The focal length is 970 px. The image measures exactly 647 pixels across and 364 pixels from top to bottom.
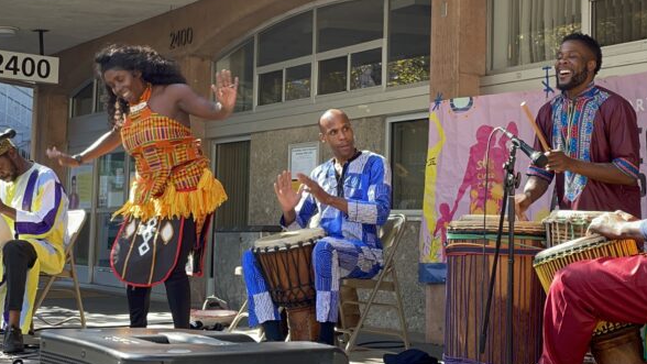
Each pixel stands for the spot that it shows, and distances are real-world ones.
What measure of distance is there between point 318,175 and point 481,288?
1.73 meters

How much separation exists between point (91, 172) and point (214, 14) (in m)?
4.09

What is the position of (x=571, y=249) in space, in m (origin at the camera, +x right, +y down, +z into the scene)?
(1.00, 0.27, 3.87)

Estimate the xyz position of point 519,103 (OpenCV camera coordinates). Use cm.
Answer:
(131, -52, 640)

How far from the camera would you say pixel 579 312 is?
3648 millimetres

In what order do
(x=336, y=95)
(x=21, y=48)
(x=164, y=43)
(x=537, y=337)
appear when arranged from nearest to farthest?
(x=537, y=337) < (x=336, y=95) < (x=164, y=43) < (x=21, y=48)

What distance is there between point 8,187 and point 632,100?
3993 mm

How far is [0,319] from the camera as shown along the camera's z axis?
6431 millimetres

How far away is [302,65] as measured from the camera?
369 inches

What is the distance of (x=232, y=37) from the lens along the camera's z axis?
10235 mm

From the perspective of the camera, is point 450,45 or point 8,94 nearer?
point 450,45

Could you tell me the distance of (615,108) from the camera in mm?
4384

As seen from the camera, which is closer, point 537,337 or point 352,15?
point 537,337

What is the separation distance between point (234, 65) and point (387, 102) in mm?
2919

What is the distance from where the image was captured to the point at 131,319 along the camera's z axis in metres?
5.17

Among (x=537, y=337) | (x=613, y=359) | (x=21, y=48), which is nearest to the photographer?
(x=613, y=359)

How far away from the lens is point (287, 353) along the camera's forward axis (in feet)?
6.76

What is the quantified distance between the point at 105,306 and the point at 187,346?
789 cm

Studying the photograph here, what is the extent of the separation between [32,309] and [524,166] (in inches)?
131

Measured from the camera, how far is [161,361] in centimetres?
191

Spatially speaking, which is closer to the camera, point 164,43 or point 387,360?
point 387,360

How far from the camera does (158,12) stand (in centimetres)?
1096

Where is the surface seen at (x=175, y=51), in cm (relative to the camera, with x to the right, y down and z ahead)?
(-161, -143, 1069)
